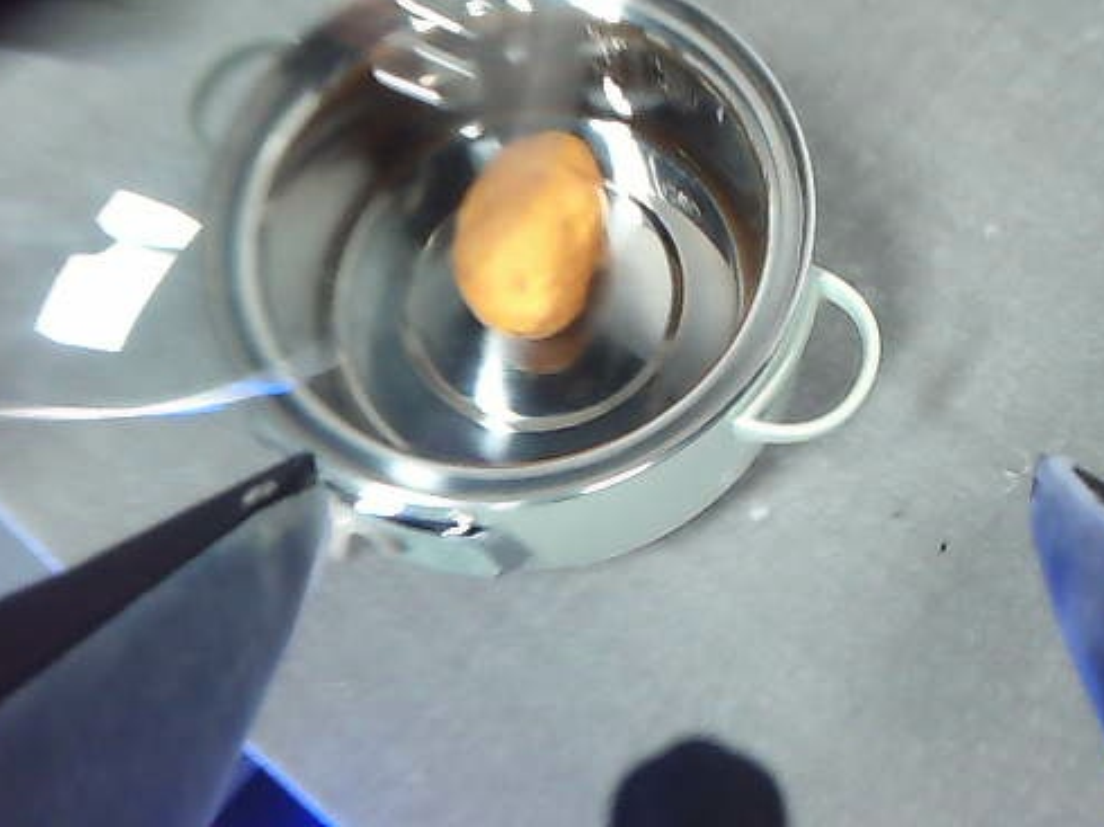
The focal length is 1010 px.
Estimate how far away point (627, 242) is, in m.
0.51
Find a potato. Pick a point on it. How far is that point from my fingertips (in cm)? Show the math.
Where the fingertips would meet: at (681, 479), depth ≈ 13.4 cm
Potato: at (532, 212), depth ≈ 42.2 cm
Forward = object depth − fingertip depth = 42.2 − 13.4 = 28.8 cm
Right of the fingertips ≈ -6.2 cm
Down from the fingertips ≈ -5.5 cm
Straight-line distance = √(forward² + right² + down²) = √(28.8² + (-6.2)² + (-5.5)²) = 30.0 cm
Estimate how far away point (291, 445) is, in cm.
36.4
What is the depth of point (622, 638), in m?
0.46
